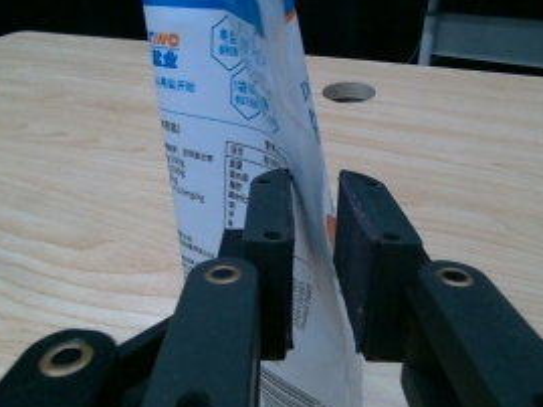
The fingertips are 9.9 centimeters off the table.
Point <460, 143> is 0.0 centimeters above the table.
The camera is 17.1 centimeters above the table.
